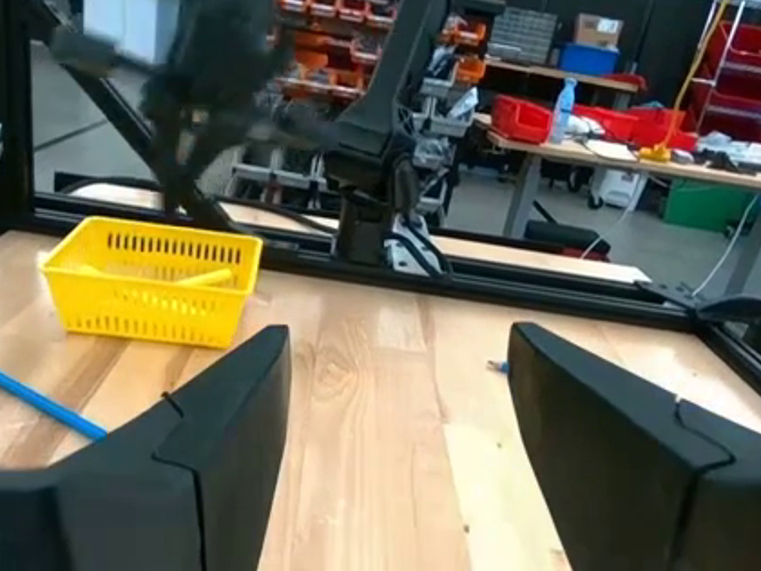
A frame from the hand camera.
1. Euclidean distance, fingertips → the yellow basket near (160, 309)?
35.6 centimeters away.
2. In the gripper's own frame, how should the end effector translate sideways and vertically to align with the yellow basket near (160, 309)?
You'd move 14.7 centimeters left and 14.0 centimeters down.
